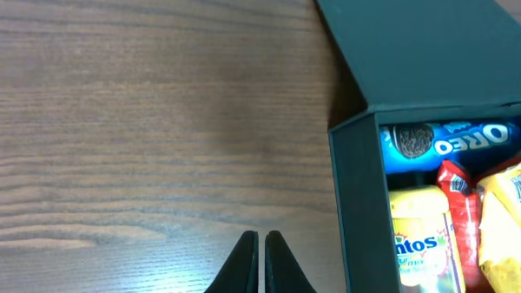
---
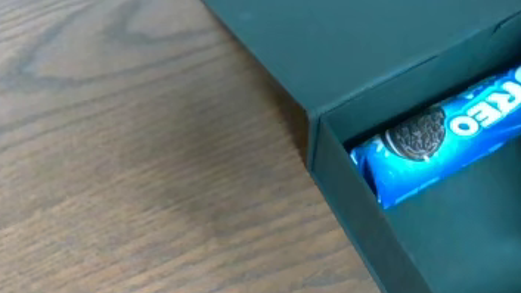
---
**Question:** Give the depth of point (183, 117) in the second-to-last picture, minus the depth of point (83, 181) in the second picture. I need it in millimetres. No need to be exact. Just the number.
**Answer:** -72

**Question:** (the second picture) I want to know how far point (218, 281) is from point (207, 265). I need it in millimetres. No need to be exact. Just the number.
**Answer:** 13

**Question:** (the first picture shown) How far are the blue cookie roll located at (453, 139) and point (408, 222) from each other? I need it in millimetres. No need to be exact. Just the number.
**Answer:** 90

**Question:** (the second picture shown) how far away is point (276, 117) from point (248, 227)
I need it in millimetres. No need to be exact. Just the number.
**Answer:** 83

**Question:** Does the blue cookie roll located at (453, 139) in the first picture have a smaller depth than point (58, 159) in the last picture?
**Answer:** Yes.

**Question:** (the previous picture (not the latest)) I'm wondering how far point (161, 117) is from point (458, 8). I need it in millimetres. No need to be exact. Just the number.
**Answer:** 322

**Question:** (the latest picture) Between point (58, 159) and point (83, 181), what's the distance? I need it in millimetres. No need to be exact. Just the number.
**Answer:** 27

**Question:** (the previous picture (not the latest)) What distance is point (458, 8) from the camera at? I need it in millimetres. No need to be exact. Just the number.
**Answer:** 291

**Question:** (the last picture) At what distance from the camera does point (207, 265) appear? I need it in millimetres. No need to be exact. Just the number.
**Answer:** 309

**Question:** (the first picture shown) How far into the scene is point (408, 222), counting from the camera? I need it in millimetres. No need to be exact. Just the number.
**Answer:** 225

